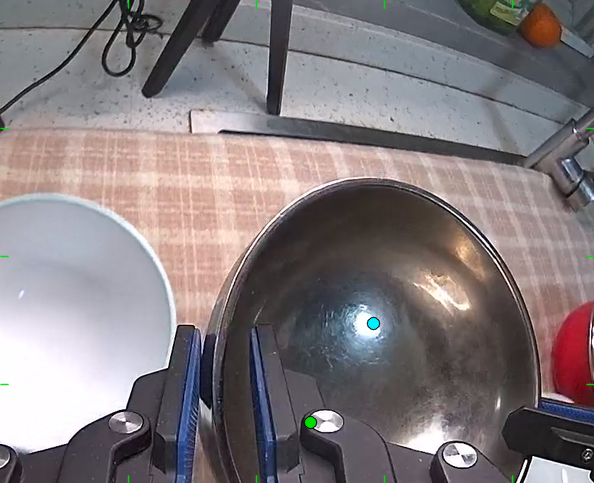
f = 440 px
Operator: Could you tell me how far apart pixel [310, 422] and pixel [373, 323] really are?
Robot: roughly 9.8 cm
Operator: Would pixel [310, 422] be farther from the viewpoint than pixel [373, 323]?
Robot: no
